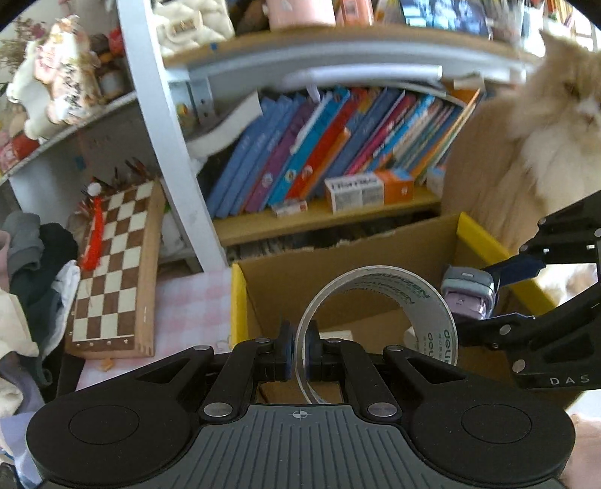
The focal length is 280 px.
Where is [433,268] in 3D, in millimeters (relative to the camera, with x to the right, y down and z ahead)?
(141, 10, 279)

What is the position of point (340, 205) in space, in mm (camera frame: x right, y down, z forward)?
(61, -85, 432)

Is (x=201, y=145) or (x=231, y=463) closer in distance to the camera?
(x=231, y=463)

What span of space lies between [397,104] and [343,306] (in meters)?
0.342

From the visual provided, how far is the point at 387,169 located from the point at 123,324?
0.472 metres

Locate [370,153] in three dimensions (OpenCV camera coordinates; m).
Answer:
(0.116, -0.179, 0.441)

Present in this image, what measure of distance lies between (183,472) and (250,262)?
211mm

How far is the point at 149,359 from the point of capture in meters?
0.307

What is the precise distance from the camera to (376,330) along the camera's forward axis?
0.976 ft

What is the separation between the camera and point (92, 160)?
54.6 cm

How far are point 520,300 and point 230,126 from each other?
398 mm

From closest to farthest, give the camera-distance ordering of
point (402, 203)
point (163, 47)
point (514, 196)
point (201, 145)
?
point (514, 196)
point (163, 47)
point (201, 145)
point (402, 203)

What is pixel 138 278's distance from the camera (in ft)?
1.033

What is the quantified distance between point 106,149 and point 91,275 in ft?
1.360

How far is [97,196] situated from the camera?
345 millimetres

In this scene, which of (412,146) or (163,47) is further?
(412,146)

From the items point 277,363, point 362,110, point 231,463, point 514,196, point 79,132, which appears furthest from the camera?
point 79,132

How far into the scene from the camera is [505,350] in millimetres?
104

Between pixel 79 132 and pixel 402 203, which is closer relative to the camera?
pixel 402 203

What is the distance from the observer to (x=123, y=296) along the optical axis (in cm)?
30.4

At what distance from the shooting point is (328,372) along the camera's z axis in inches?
3.63

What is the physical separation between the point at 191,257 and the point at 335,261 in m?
0.334

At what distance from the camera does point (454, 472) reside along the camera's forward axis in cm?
3.6
